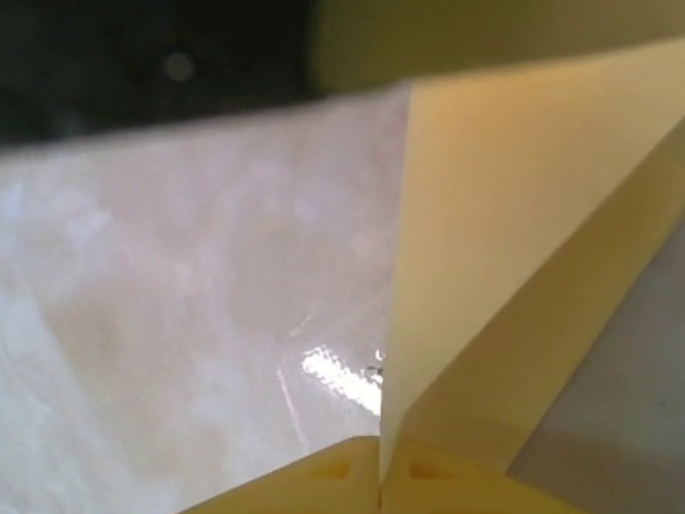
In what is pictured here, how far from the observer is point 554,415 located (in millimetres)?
91

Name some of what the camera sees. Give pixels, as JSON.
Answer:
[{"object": "folded paper", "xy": [512, 233]}]

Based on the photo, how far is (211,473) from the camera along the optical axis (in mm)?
128

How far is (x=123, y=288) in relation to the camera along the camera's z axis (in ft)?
0.448

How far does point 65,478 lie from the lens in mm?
153

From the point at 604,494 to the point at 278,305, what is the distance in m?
0.059

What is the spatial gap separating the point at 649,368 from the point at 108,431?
0.360 feet

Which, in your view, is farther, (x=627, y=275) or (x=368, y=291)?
(x=368, y=291)

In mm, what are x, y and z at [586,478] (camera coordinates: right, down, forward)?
(33, 30, 89)

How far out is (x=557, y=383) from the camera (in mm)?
90

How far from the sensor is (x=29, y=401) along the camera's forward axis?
15.8 centimetres

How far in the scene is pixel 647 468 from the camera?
0.084 m

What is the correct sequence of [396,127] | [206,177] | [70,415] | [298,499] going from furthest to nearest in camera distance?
[70,415] > [206,177] > [396,127] > [298,499]

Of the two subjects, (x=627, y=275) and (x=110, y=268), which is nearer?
(x=627, y=275)

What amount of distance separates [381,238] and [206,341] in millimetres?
43

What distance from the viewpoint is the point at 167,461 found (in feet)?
0.441

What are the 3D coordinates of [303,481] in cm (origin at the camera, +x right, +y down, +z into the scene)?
(-0.4, 2.6, 7.8)

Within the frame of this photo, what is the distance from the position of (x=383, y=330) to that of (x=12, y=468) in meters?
0.112
